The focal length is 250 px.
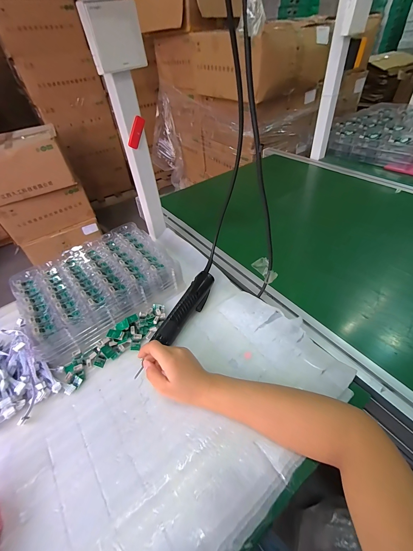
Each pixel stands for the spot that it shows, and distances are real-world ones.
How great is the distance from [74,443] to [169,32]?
2.348m

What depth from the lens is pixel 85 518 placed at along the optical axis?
0.942 ft

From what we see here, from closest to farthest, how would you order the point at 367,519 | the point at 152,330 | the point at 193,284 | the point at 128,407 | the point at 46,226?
the point at 367,519
the point at 128,407
the point at 152,330
the point at 193,284
the point at 46,226

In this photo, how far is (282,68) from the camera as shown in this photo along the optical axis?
1.313 metres

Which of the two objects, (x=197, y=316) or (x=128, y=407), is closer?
(x=128, y=407)

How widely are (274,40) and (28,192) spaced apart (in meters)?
1.649

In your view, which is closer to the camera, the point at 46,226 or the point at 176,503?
the point at 176,503

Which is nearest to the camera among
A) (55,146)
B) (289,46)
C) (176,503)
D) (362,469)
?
(362,469)

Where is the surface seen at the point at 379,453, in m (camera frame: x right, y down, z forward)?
(0.174, 0.179, 0.252)

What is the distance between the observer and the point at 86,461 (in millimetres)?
328

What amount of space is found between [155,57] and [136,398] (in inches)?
101.64

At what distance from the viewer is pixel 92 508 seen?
0.960ft

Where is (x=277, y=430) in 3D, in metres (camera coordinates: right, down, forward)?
(0.087, 0.191, 0.309)

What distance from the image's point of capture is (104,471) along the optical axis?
1.043ft

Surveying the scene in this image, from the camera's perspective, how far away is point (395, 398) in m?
0.358

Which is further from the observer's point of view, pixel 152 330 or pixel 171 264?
pixel 171 264

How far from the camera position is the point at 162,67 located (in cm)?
202.5

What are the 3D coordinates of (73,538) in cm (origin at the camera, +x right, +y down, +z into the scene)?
(-14.7, 29.0, 27.7)

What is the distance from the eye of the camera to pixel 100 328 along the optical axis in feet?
1.465

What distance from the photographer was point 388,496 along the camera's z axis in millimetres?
218

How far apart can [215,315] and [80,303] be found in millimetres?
249

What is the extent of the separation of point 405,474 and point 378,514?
54 mm

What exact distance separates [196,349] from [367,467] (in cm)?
25.7
